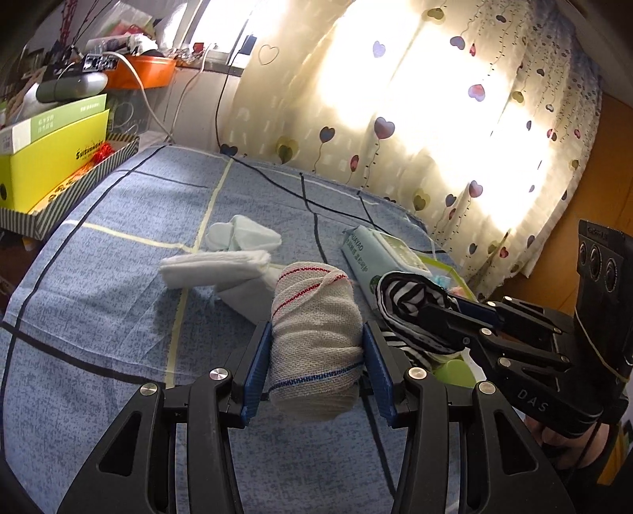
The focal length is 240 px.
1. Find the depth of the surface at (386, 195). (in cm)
The surface at (386, 195) sits about 69.1 cm away.
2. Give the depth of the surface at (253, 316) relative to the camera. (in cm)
About 20.6 cm from the camera.
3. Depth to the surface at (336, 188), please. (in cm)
That's 59.2 cm.
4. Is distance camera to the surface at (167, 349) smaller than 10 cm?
no
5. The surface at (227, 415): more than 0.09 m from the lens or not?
no
